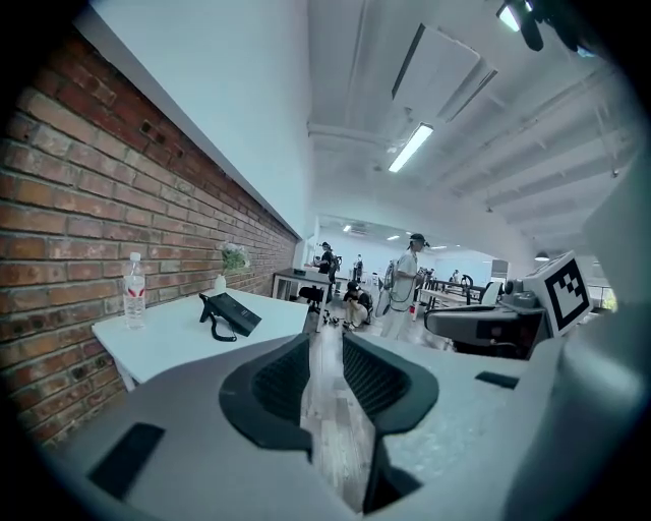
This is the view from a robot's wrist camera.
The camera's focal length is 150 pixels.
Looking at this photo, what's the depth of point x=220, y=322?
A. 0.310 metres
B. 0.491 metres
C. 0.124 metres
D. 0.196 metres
B
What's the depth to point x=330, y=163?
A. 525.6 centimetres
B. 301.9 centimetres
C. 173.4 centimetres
B
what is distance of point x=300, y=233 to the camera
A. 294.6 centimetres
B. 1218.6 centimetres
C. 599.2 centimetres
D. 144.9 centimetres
A
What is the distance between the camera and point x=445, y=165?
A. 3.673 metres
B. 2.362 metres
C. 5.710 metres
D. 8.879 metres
B
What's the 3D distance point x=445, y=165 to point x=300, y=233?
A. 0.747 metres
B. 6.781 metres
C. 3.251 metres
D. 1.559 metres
C
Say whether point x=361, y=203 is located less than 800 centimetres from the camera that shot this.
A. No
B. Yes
B
